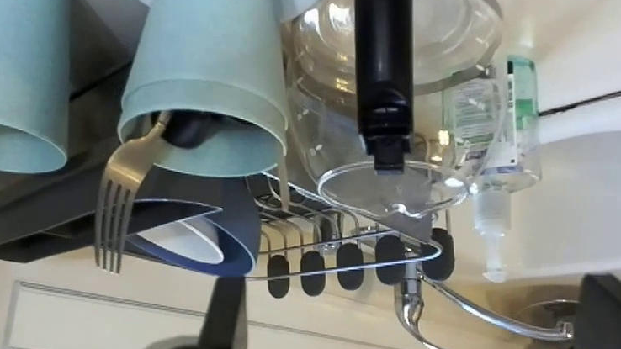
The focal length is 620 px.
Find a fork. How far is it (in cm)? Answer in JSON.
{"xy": [131, 174], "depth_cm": 33.8}
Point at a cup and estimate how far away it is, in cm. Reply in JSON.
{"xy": [209, 14], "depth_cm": 30.9}
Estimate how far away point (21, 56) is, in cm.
38.2
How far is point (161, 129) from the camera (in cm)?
33.7
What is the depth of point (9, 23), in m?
0.387
